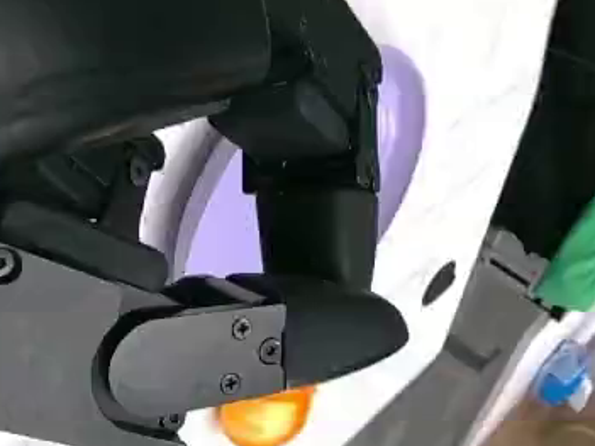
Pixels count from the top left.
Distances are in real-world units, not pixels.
The Euclidean distance from point (444,295) to point (489,426) measures 521 mm.
Point (550,116) is at a depth of 806 mm.
The distance between the lens and point (212,183) is 299 mm.
